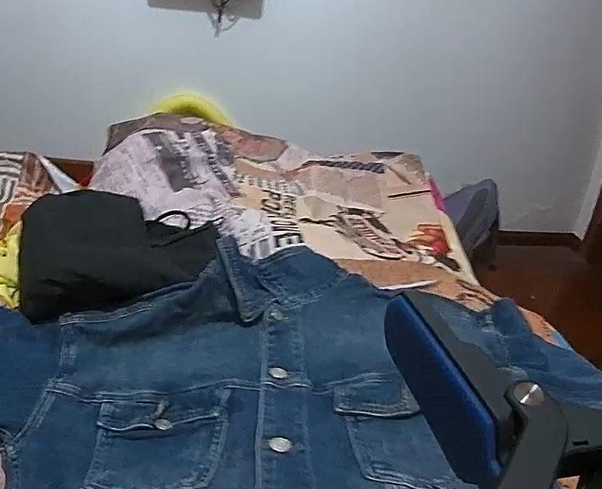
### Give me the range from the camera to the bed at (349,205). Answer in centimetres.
97.1 centimetres

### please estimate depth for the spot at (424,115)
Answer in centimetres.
183.1 centimetres

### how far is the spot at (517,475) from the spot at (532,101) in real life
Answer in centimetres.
221.6 centimetres

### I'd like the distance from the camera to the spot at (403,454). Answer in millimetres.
357 millimetres

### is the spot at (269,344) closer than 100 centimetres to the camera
yes

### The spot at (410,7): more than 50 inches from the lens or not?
yes

